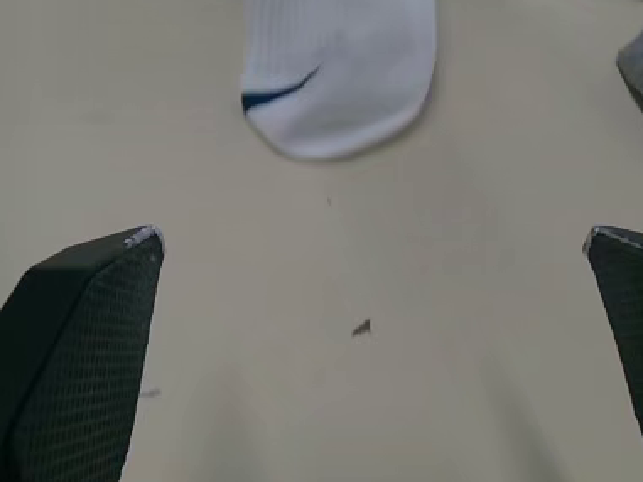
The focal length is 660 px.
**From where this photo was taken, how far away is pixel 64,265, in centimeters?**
7.9 cm

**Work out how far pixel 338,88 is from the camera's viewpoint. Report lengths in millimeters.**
232 mm

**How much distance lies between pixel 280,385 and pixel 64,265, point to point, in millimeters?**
105 mm

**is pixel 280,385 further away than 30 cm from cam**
nope

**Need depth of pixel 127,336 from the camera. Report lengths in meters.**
0.088 m

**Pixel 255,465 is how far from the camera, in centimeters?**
16.4 cm

